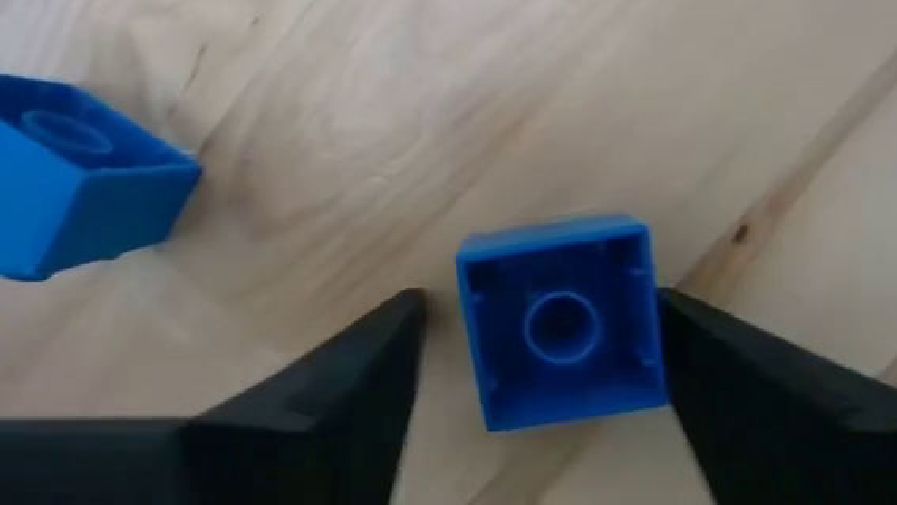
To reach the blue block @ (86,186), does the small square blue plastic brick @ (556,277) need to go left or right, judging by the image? left
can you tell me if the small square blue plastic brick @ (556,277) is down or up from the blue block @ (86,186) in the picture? down
